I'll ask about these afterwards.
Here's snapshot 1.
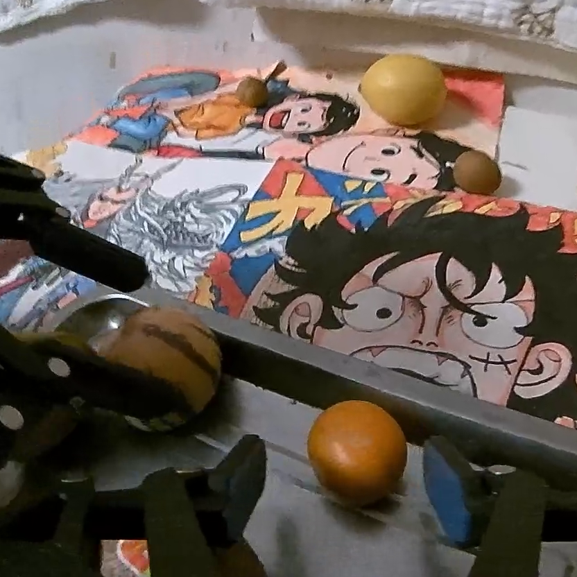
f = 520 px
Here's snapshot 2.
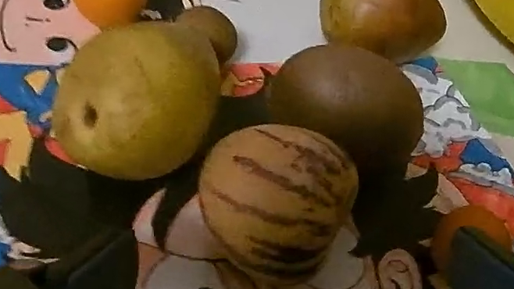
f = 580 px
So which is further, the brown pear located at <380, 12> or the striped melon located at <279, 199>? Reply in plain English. The brown pear is farther.
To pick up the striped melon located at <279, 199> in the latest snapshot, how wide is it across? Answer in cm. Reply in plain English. I'd estimate 4.9 centimetres.
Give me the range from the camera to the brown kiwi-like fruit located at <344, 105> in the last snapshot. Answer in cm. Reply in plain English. Roughly 20.8 centimetres from the viewpoint.
